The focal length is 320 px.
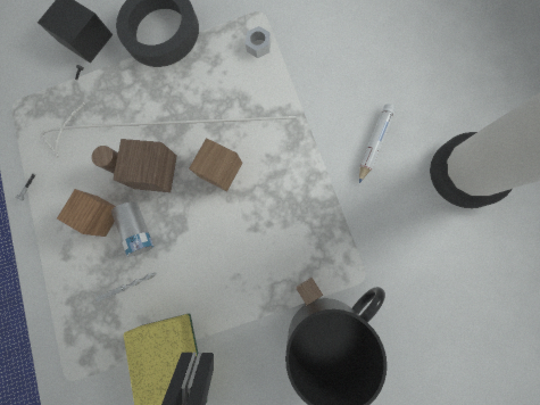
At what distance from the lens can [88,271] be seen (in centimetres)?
41.8

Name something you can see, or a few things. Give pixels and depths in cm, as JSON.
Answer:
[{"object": "battery", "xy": [132, 229], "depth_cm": 38.9}, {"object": "block", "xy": [144, 165], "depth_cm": 38.1}, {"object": "sponge", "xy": [156, 361], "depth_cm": 35.3}, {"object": "mug", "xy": [337, 354], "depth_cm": 37.3}]

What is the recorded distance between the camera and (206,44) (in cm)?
46.0

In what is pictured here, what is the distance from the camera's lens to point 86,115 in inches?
17.97

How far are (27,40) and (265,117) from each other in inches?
15.38

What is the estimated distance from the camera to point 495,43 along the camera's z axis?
428 millimetres

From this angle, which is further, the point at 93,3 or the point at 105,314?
the point at 93,3

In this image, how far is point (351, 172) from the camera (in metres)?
0.414

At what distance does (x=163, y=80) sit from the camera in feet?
1.496

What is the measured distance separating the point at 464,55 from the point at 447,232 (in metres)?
0.236

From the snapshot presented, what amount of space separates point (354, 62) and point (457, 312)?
0.339 m

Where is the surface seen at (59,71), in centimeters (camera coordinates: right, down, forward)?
(-31.1, -19.4, 47.6)

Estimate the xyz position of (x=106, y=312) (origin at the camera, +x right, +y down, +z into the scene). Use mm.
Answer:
(-207, 139, 407)

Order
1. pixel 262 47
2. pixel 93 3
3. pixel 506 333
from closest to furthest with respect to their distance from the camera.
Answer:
pixel 506 333
pixel 262 47
pixel 93 3

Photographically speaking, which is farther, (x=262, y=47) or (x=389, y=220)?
(x=262, y=47)

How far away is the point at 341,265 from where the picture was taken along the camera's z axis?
393mm

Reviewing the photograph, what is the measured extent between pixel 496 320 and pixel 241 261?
0.302 m

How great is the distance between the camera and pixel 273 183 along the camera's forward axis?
1.369ft
